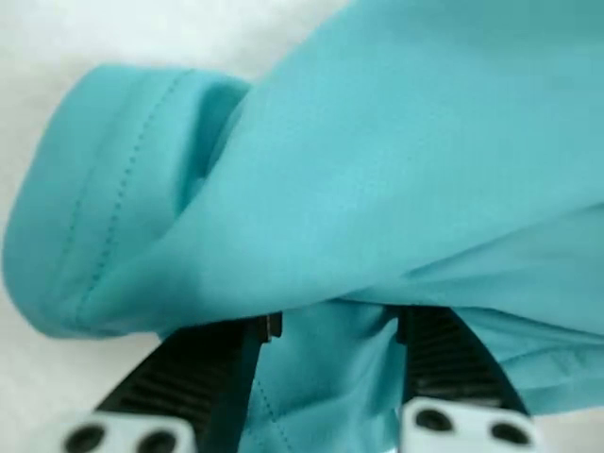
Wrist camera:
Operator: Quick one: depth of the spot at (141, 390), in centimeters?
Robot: Roughly 8.5 centimeters.
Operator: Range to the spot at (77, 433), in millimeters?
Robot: Roughly 72 millimeters.
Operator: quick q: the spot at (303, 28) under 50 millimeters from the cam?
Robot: Nope.
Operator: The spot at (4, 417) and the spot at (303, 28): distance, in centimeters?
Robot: Roughly 15.7 centimeters.
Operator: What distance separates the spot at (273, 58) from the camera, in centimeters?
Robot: Roughly 10.5 centimeters.
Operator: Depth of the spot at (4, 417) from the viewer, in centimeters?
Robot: Roughly 14.4 centimeters.
